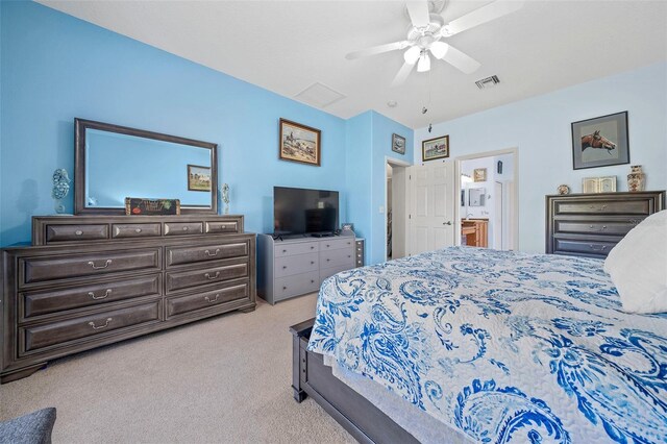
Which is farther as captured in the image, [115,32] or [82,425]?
[115,32]

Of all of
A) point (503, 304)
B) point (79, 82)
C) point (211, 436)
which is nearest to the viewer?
point (503, 304)

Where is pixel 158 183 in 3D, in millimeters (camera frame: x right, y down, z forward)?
(-1839, -401, 2545)

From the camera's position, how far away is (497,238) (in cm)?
620

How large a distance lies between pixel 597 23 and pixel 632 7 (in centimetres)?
20

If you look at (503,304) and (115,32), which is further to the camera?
(115,32)

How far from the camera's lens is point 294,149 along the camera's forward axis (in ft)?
12.2

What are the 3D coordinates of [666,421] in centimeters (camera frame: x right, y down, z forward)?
(68, 41, 49)

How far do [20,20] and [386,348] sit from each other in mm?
3612

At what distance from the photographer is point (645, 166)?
2861 millimetres

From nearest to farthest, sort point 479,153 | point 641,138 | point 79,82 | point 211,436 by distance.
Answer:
point 211,436 → point 79,82 → point 641,138 → point 479,153

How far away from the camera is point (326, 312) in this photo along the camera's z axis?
1266 mm

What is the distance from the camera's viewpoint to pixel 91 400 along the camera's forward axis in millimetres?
1463

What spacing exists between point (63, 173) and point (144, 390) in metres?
1.83

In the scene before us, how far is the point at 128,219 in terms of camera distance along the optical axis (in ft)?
6.74

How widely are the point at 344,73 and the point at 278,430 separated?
11.2 feet

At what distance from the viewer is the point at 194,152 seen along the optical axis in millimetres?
2771

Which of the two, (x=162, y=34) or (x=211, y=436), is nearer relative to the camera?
(x=211, y=436)

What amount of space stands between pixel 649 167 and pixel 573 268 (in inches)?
104

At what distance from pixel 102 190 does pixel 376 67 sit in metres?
3.11

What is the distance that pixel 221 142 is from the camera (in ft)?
9.83

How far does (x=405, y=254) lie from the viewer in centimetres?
508

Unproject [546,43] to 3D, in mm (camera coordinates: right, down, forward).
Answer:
(2152, -1805, 2439)
